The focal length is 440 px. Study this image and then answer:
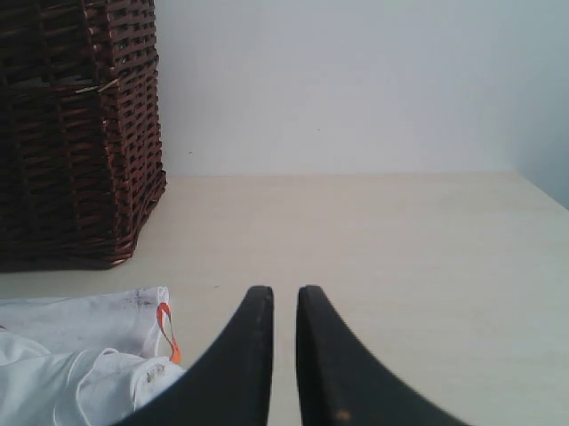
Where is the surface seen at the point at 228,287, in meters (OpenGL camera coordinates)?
(-0.056, -0.094, -0.452)

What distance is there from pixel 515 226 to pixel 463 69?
0.237 metres

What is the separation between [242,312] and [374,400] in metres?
0.039

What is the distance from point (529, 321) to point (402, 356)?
0.135 metres

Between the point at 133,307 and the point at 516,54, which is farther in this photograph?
the point at 516,54

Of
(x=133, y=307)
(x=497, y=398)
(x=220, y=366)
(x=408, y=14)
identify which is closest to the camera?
(x=220, y=366)

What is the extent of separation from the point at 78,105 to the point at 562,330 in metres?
0.487

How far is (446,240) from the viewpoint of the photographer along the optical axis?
0.539 meters

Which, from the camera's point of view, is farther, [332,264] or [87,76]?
[332,264]

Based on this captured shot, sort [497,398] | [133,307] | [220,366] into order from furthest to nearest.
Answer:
1. [133,307]
2. [497,398]
3. [220,366]

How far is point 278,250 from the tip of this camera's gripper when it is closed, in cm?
39.6

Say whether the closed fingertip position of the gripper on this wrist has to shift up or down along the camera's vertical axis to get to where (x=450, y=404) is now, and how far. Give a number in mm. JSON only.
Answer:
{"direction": "down", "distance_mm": 123}

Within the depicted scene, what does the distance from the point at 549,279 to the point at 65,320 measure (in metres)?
0.482

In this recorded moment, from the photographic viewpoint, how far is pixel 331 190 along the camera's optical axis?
66.7 centimetres

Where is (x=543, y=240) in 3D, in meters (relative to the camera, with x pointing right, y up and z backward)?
(0.317, -0.055, -0.538)

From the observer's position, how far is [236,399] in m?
0.067

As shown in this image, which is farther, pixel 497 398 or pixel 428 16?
pixel 428 16

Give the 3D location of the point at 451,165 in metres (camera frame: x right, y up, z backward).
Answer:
(0.273, 0.050, -0.715)

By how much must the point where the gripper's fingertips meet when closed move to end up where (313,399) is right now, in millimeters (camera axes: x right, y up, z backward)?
(6, -7, 35)

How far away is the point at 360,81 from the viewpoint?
648 millimetres

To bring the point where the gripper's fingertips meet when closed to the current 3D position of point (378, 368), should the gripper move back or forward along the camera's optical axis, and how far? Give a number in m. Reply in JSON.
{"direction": "back", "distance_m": 0.042}

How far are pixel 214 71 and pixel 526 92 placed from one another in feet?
1.519

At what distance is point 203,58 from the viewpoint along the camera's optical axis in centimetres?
62.9

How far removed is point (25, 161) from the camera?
42.8cm

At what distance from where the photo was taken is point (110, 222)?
47.1 cm

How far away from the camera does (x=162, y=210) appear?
60.5 centimetres

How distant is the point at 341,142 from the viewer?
693mm
